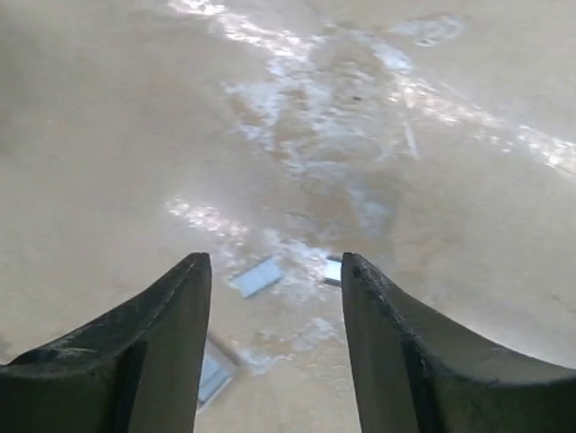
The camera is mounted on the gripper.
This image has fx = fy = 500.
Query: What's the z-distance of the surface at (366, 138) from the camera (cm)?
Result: 23.9
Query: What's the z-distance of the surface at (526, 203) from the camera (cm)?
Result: 22.8
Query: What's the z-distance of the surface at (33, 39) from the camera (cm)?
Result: 26.9
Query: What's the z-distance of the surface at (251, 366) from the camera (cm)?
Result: 26.8
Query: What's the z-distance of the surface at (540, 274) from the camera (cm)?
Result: 23.1
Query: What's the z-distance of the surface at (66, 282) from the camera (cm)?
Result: 28.5
